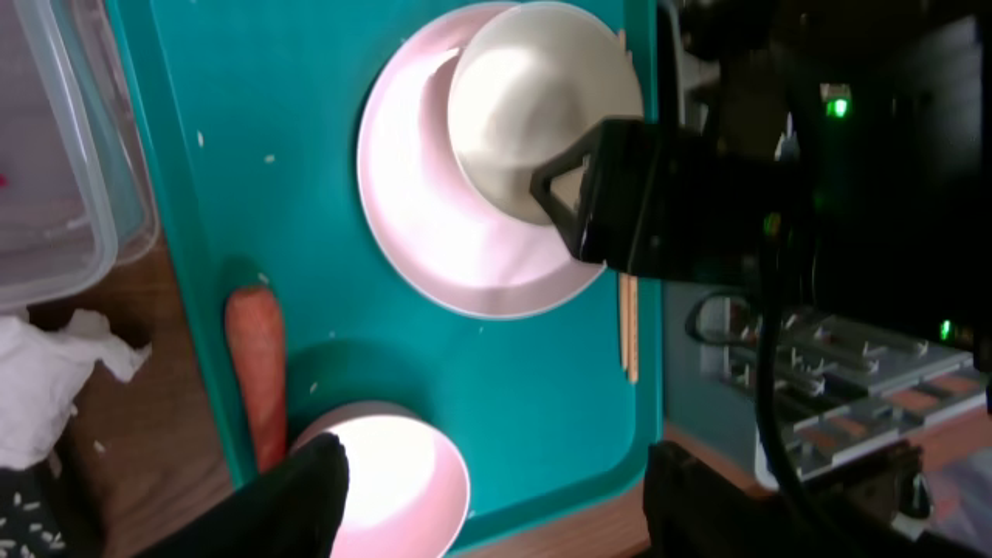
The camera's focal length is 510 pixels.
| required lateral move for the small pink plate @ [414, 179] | Left |
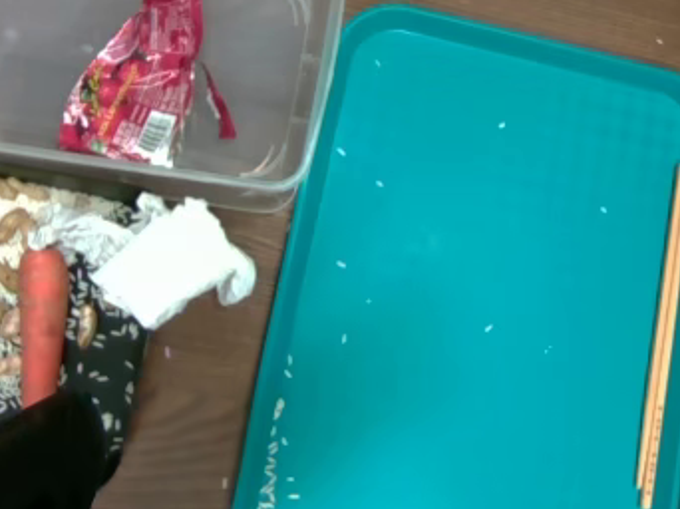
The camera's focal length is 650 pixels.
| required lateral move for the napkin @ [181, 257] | Left |
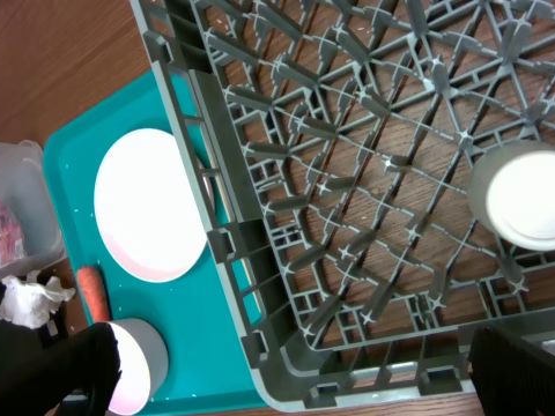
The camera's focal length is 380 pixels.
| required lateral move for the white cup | Right |
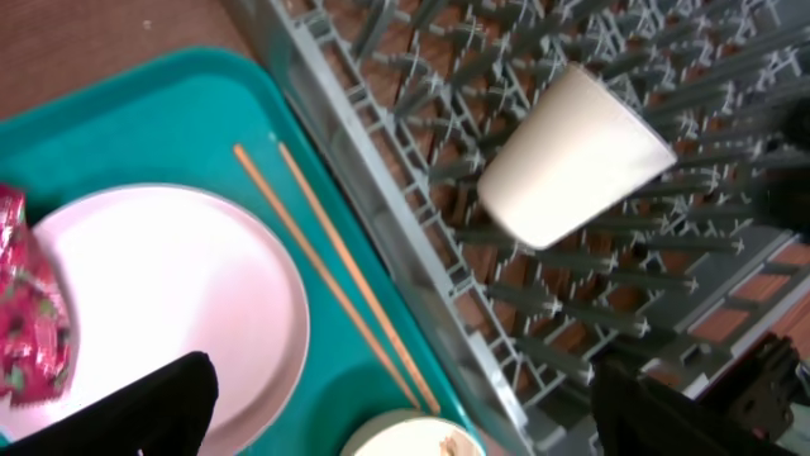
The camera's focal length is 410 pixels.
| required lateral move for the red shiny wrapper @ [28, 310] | Left |
